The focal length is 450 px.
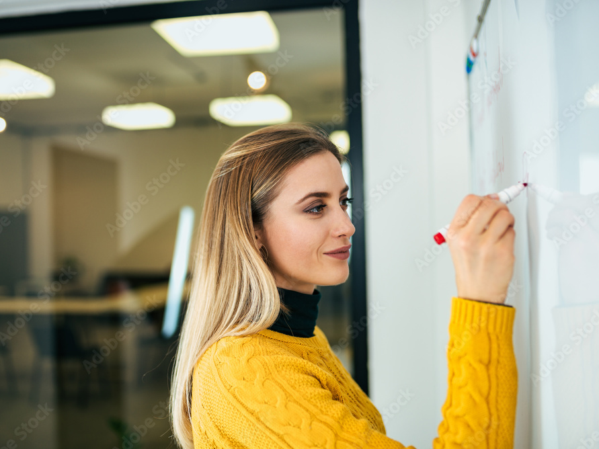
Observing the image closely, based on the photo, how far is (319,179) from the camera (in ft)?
3.37

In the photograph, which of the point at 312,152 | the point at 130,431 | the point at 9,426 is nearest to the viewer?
the point at 312,152

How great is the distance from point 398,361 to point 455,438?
3.29ft

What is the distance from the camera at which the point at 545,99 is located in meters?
0.68

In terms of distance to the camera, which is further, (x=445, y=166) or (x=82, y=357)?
(x=82, y=357)

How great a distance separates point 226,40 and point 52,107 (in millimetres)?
1564

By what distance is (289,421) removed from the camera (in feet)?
2.52

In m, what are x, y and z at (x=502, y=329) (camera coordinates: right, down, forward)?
(0.33, 0.17, 0.73)

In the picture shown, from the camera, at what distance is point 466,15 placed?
1519 millimetres

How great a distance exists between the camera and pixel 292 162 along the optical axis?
1.03 meters

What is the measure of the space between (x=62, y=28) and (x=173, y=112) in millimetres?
2050

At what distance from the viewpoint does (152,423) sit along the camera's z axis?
11.1ft

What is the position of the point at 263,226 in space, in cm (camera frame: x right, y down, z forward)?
(-9, 1, 106)

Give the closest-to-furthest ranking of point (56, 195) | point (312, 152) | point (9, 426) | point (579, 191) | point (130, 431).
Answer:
point (579, 191), point (312, 152), point (9, 426), point (130, 431), point (56, 195)

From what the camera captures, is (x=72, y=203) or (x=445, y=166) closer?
(x=445, y=166)

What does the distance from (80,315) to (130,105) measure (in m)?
1.76

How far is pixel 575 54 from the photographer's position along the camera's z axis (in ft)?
1.89

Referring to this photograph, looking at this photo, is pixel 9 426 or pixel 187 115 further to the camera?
pixel 187 115

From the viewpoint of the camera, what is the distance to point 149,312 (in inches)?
164

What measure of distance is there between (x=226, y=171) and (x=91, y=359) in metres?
3.58

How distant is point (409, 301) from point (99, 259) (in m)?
3.22

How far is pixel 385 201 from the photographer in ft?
5.65

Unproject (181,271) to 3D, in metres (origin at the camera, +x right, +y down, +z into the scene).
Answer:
(-1.01, 0.40, 3.89)
